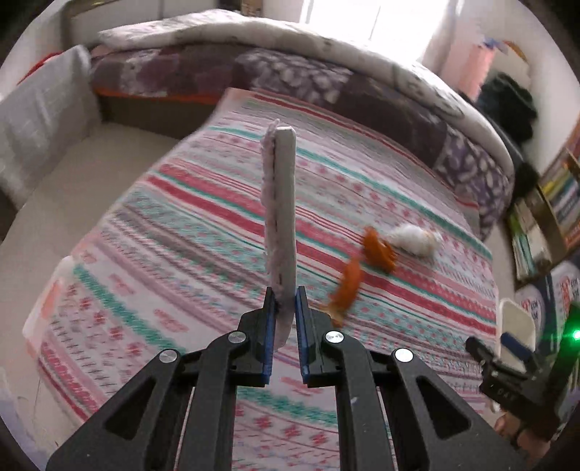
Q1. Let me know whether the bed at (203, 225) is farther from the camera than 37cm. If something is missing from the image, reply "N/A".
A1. No

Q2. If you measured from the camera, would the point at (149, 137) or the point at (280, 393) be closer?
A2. point at (280, 393)

